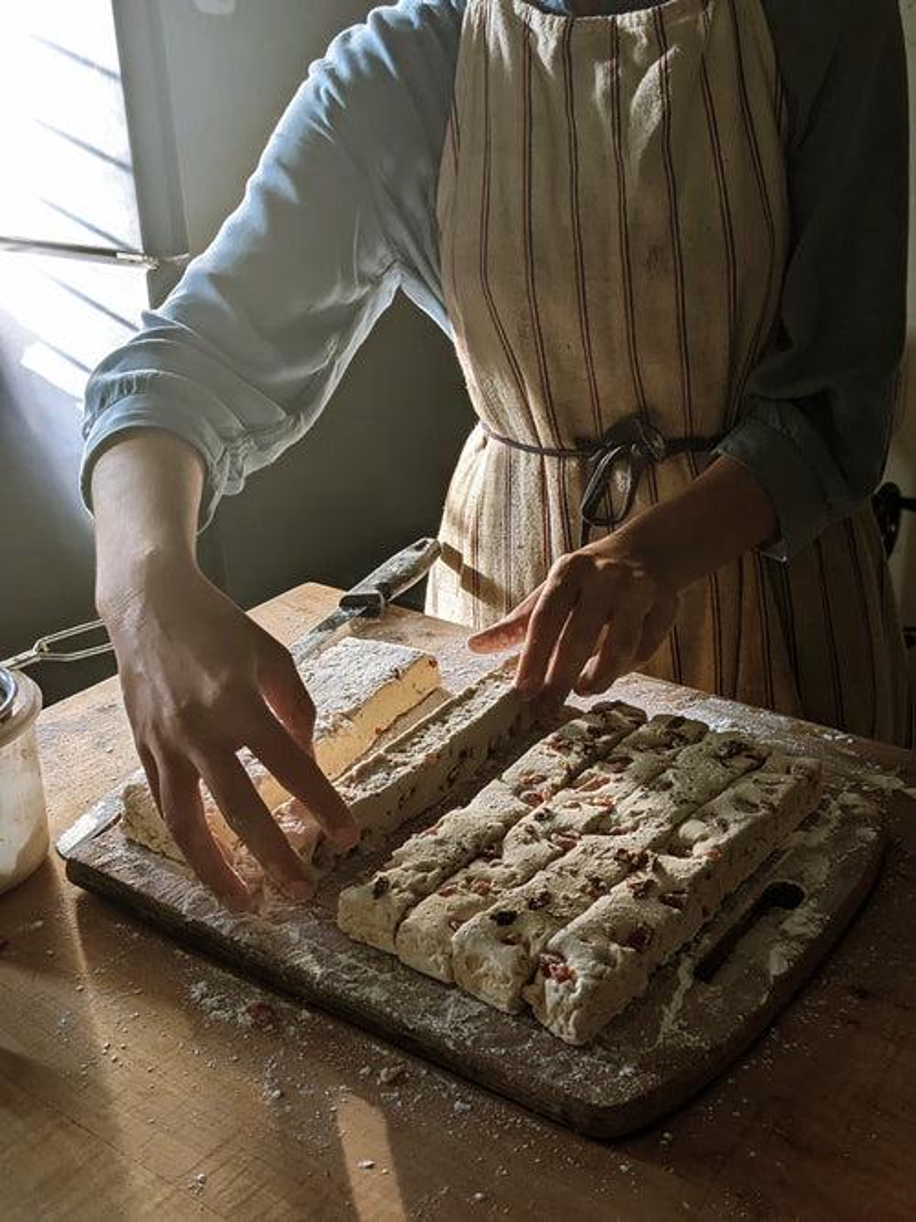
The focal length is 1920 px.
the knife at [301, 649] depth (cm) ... 113.1
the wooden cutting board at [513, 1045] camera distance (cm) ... 83.2
